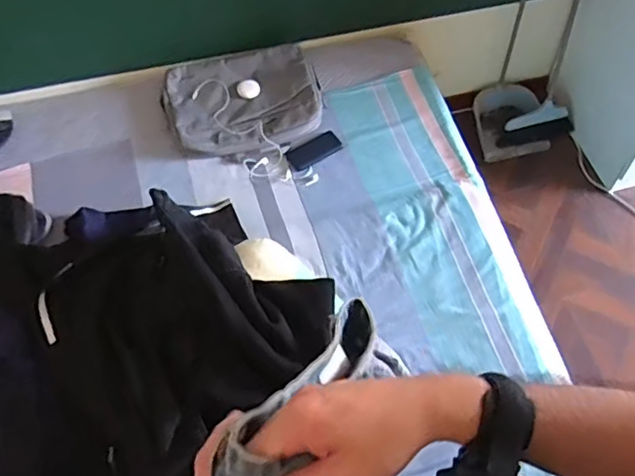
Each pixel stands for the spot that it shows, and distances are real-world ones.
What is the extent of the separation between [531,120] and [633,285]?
633mm

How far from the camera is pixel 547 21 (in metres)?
1.695

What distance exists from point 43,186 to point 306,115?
0.633 m

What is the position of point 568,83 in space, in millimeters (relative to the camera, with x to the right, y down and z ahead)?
(828, -512, 1773)

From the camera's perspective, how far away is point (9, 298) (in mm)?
1177

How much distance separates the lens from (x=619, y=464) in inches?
14.90

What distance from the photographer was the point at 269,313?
3.168 feet

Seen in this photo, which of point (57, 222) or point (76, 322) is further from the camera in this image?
point (57, 222)

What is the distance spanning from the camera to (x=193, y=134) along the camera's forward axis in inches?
57.43

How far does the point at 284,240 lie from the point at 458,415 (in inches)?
38.54

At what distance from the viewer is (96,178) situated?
1.465 metres

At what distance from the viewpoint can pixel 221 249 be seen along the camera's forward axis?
3.490ft

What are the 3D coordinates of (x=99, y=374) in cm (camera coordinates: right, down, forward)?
(-34.9, 22.1, 102.0)

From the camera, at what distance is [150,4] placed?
165.8 cm

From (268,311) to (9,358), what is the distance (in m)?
0.443

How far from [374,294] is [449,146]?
0.444 meters

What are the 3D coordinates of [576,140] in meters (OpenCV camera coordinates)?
(0.863, -0.327, 1.797)

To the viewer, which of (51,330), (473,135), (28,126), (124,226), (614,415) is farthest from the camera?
(473,135)

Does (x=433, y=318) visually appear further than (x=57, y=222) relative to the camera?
No

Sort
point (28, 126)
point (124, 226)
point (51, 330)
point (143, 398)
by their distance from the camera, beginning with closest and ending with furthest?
point (143, 398), point (51, 330), point (124, 226), point (28, 126)

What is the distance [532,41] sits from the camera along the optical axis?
5.770ft

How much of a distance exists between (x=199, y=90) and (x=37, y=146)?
0.405 meters

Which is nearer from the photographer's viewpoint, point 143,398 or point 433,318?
point 143,398
